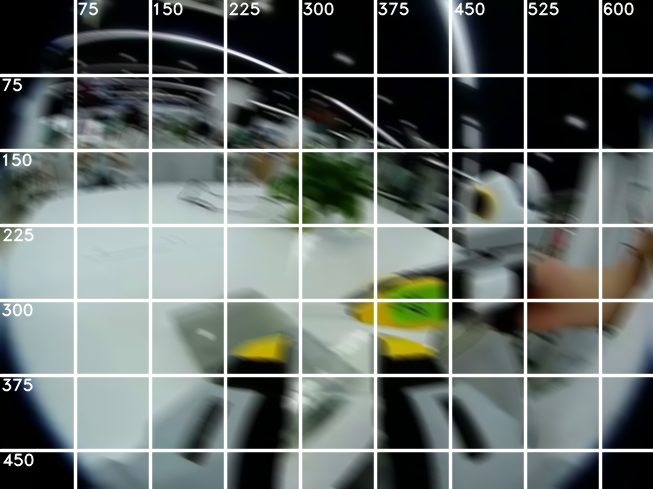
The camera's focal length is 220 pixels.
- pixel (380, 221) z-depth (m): 1.31
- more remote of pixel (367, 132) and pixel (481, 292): pixel (367, 132)
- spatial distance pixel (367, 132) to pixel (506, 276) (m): 5.60
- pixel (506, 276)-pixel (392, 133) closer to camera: pixel (506, 276)
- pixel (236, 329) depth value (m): 0.28
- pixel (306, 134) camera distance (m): 1.42
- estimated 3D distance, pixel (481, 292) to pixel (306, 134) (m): 1.59
